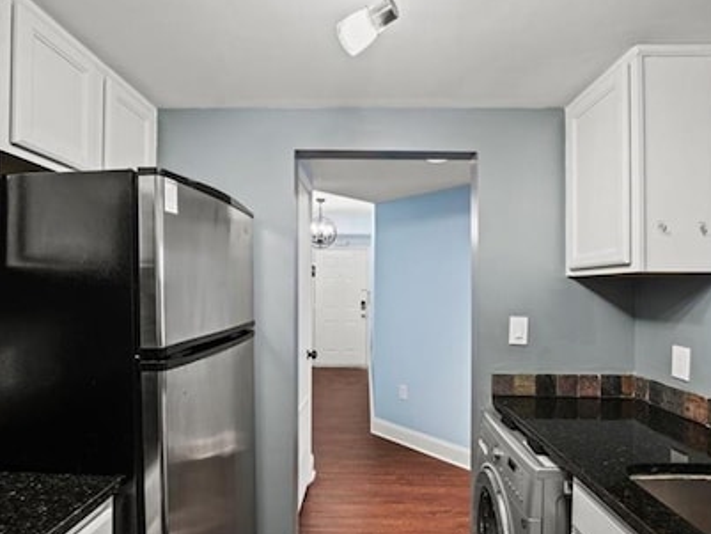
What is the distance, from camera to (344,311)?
28.8 feet

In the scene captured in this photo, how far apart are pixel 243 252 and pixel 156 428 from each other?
3.02ft

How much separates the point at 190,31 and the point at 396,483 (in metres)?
3.08

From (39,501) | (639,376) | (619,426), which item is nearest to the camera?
(39,501)

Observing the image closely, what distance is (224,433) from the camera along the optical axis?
5.65 ft

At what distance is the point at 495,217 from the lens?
7.63 feet

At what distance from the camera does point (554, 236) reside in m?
2.31

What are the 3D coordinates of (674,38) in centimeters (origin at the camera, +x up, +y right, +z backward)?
(77, 108, -170)

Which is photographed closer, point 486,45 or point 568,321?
point 486,45

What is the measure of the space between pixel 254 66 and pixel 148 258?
1008 mm

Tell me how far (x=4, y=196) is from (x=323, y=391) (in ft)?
18.8

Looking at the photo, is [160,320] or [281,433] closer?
[160,320]

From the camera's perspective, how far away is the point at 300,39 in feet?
5.69

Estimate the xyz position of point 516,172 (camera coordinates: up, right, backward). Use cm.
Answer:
(43, 76, -233)

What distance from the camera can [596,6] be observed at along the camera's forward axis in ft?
5.01

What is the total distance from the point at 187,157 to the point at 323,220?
3.58 m

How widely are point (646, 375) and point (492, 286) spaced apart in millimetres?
784

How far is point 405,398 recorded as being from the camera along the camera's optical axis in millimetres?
4506

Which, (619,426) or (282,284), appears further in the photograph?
(282,284)

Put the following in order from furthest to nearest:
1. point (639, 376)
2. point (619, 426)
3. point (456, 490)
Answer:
point (456, 490), point (639, 376), point (619, 426)

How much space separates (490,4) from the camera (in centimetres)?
151

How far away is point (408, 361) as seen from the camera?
177 inches

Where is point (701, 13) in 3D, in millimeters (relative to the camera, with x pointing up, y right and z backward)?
(776, 1066, -1552)
